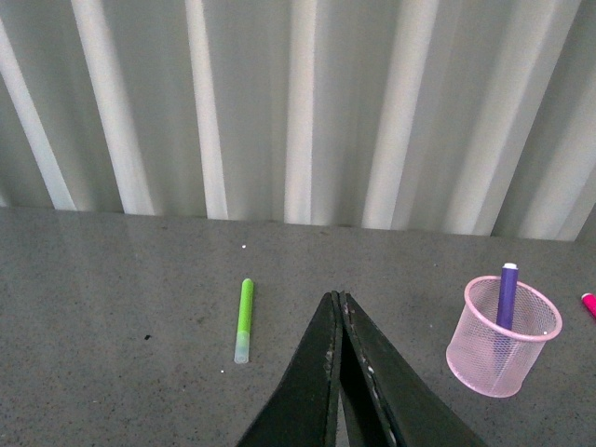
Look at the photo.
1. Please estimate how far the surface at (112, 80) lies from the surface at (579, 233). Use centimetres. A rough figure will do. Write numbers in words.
Eighty-five centimetres.
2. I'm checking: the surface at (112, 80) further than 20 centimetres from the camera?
Yes.
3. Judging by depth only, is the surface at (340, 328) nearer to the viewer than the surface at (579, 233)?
Yes.
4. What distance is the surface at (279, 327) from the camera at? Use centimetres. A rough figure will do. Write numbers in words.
Forty-six centimetres.
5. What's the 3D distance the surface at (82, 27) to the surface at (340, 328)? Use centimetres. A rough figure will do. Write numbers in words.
Sixty-one centimetres.
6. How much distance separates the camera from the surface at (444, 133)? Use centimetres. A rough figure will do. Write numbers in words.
Sixty-two centimetres.
